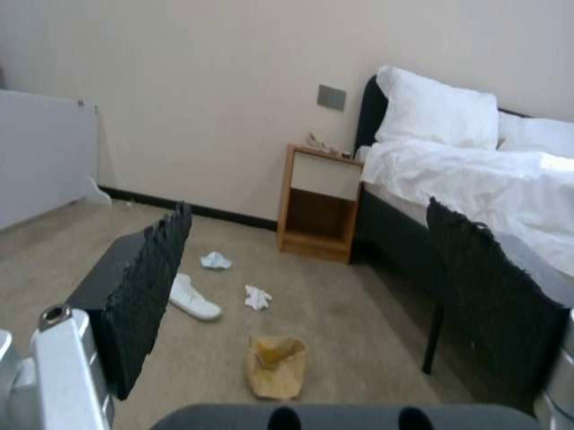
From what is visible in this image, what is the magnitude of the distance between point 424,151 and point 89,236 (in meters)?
1.434

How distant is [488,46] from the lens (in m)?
1.848

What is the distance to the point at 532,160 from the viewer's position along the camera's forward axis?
69.7 cm

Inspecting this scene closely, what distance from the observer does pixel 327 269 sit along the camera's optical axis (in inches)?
60.22

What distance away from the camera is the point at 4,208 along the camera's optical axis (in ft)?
3.662

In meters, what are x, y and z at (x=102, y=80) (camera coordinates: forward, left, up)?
(1.659, 1.065, 0.580)

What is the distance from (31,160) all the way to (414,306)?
174.3 cm

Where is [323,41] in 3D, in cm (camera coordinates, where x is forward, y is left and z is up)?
(175.8, -21.9, 78.9)

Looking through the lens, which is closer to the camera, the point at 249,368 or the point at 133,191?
the point at 249,368

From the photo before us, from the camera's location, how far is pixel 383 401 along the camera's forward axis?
811mm

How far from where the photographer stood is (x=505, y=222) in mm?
676

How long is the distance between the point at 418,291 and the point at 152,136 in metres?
1.634

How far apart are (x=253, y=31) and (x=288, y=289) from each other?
116.6 cm

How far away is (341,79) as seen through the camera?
1.810m

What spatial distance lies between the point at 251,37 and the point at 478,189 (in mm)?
1391

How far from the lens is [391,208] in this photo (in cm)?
124.9

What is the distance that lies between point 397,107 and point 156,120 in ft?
4.643

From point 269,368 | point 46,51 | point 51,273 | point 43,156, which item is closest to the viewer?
point 269,368

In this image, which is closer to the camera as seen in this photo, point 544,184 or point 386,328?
point 544,184

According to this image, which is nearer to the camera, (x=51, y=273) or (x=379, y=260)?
(x=51, y=273)

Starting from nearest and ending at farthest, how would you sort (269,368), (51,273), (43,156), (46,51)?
1. (269,368)
2. (51,273)
3. (43,156)
4. (46,51)

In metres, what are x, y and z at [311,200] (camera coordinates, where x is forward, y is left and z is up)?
(1.668, -0.138, 0.059)

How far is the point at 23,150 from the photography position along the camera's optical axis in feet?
3.852
